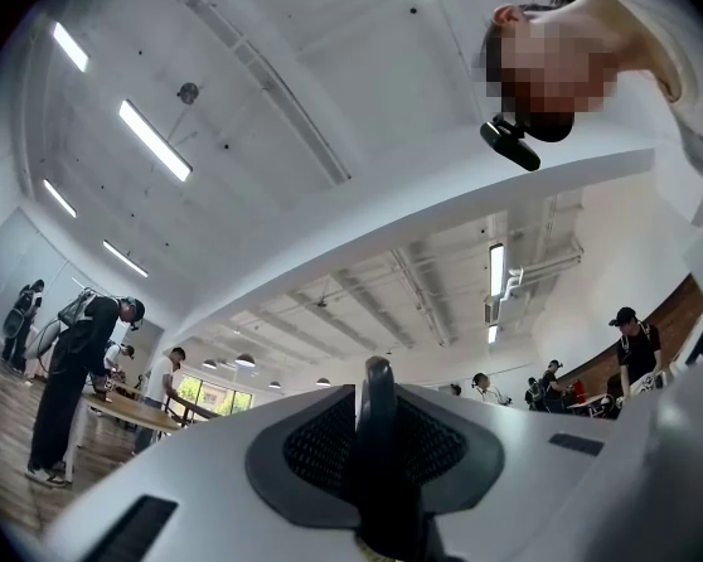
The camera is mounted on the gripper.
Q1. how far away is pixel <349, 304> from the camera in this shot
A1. Approximately 486cm.

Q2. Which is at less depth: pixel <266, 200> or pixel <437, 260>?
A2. I'd say pixel <266, 200>.

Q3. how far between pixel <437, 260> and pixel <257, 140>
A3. Roughly 322cm in a straight line.

